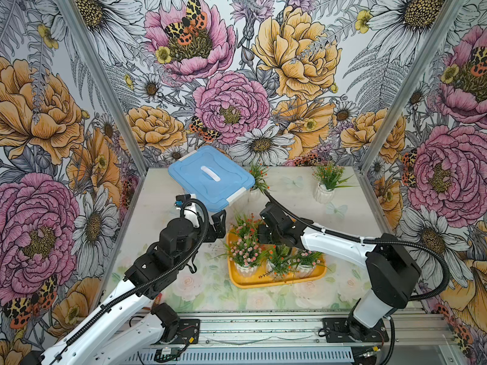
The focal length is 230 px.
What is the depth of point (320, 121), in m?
1.07
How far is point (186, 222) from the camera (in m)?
0.52
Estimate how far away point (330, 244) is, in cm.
55.1
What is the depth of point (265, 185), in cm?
100.4
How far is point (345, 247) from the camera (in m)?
0.52
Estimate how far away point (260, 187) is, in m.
1.02
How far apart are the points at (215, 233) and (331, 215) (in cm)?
64.7
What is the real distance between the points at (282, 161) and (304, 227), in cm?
69.1
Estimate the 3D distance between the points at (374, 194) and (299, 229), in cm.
76.6
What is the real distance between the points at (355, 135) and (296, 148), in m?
0.28
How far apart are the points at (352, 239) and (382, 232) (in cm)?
62.4
